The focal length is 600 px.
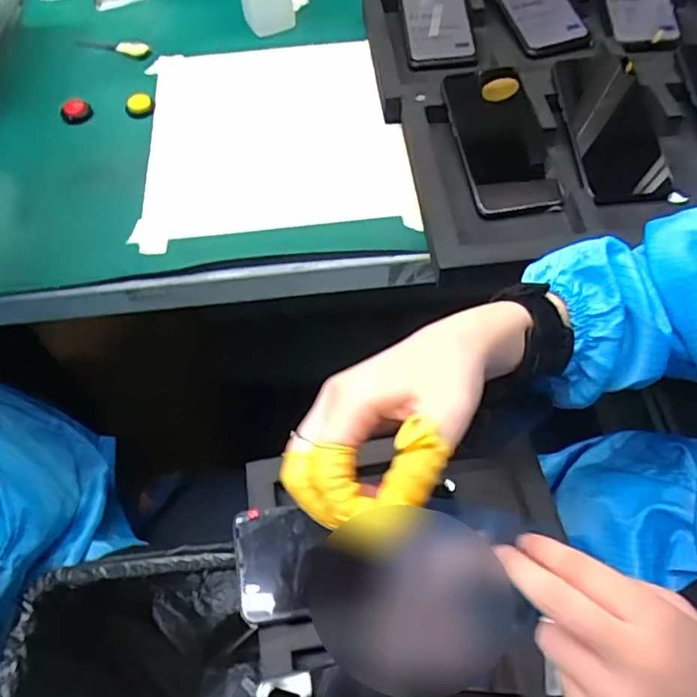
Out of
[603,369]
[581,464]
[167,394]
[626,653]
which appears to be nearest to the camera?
[626,653]

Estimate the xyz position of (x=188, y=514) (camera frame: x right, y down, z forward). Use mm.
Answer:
(-303, 315, 1130)

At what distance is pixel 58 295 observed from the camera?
0.520 meters

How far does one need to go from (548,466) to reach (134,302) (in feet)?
1.327

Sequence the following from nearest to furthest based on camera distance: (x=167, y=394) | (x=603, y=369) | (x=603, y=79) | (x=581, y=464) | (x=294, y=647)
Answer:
1. (x=603, y=369)
2. (x=294, y=647)
3. (x=581, y=464)
4. (x=603, y=79)
5. (x=167, y=394)

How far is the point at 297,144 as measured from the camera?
2.723 ft

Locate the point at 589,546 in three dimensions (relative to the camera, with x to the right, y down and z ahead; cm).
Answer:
(18.9, 15.6, 46.8)

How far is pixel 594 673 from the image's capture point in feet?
0.899

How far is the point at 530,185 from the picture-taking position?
1.252 meters

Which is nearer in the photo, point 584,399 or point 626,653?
point 626,653

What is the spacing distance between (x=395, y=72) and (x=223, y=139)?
0.272 m

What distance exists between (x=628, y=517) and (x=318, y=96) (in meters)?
0.606

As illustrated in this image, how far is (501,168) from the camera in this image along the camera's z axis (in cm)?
130.1

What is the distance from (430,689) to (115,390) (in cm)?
83.4

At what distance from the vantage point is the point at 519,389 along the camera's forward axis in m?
0.359

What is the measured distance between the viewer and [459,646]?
38.9cm

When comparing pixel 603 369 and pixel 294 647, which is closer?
pixel 603 369

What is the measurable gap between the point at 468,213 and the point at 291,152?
40.6 centimetres

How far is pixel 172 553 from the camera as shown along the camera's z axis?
1.636 feet

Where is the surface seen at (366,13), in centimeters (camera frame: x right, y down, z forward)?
(2.3, -41.1, 73.3)

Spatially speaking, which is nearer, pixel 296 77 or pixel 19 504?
pixel 19 504

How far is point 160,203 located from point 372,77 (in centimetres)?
35.9

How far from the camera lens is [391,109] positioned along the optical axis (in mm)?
599
